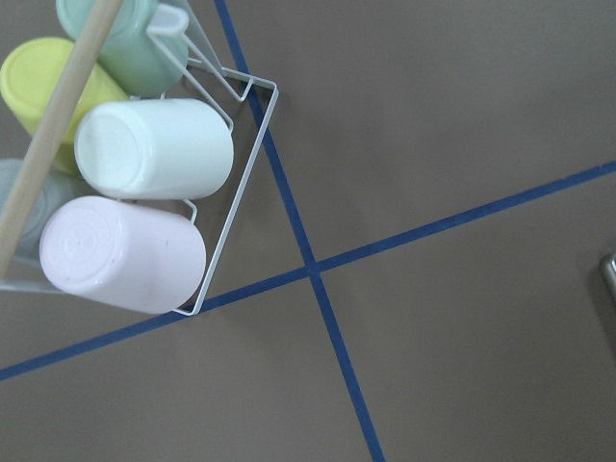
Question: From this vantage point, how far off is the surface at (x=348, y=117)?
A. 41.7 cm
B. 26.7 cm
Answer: A.

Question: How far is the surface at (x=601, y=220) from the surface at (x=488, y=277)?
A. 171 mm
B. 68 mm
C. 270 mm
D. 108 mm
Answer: D.

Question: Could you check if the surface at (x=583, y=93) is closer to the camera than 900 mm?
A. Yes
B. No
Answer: A.

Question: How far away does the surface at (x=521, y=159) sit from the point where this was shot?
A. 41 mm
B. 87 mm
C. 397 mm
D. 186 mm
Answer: C.

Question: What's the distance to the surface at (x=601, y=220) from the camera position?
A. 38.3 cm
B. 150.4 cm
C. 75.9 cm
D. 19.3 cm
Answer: A.

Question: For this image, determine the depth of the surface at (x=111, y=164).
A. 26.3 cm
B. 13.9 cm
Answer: A.

